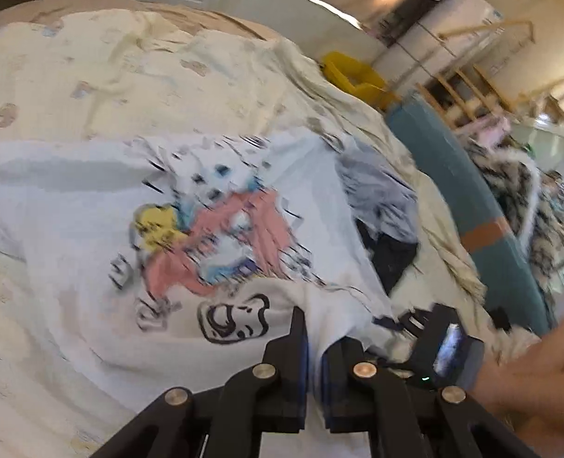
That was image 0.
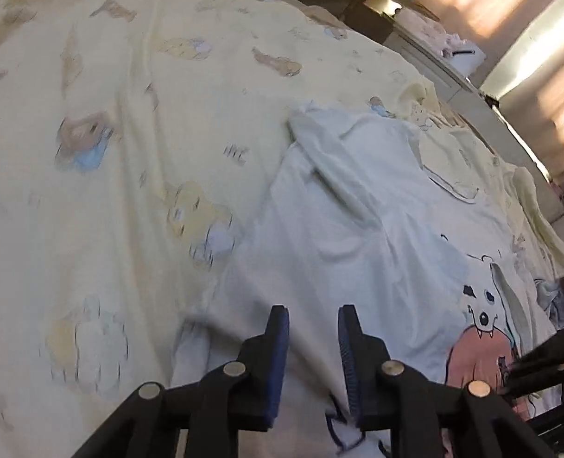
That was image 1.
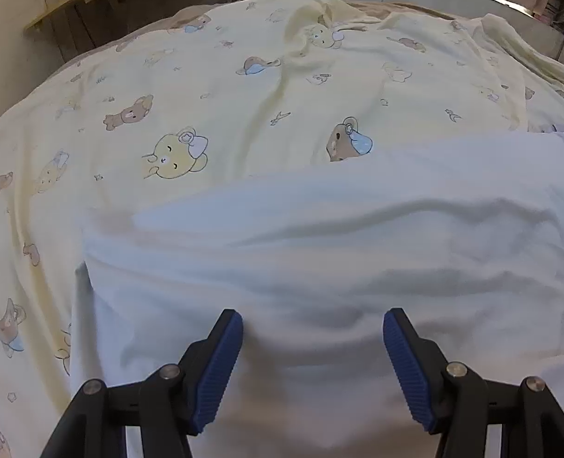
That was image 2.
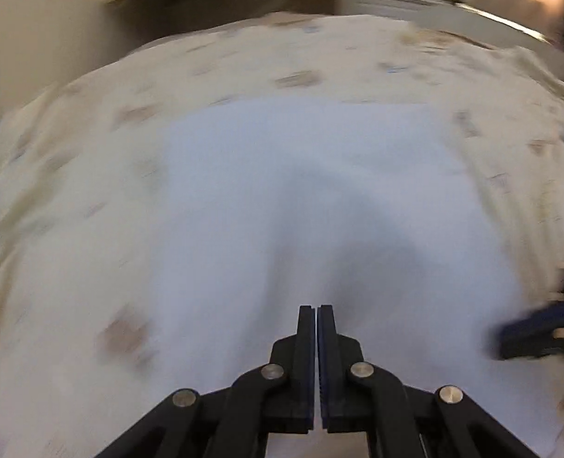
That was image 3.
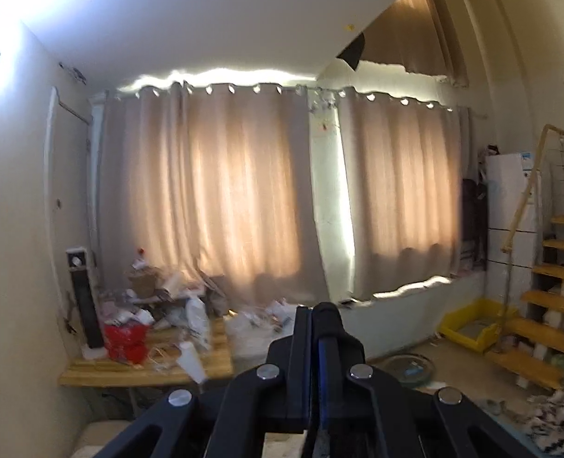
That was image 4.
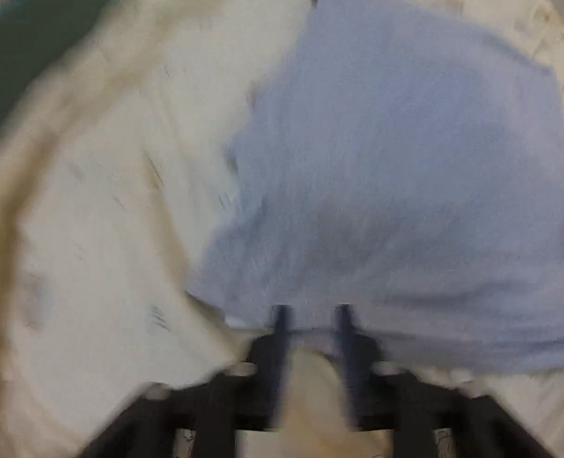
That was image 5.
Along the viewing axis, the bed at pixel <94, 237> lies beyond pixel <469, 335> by five centimetres.
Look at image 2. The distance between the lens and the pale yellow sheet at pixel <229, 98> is twenty-six centimetres.
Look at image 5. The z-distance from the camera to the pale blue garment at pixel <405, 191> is seventeen centimetres.
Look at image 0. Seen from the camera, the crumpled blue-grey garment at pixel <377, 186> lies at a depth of fifty-nine centimetres.
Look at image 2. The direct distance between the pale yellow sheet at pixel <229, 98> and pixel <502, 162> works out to twenty-seven centimetres.
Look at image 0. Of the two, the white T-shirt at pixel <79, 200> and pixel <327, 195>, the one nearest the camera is the white T-shirt at pixel <79, 200>.
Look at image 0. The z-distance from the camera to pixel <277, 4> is one hundred forty-seven centimetres.
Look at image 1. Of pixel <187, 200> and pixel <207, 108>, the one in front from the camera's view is pixel <187, 200>.
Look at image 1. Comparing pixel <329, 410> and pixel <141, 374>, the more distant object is pixel <329, 410>.
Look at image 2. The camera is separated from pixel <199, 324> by fifteen centimetres.
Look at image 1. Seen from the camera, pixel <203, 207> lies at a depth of seventeen centimetres.
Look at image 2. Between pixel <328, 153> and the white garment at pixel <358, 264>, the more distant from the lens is pixel <328, 153>.
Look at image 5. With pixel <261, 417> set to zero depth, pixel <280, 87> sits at fourteen centimetres.
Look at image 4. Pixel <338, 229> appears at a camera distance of one hundred ninety-four centimetres.
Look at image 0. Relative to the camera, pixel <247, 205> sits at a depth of forty-one centimetres.
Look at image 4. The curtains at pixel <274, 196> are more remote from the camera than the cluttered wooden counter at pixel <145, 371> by seventy-nine centimetres.
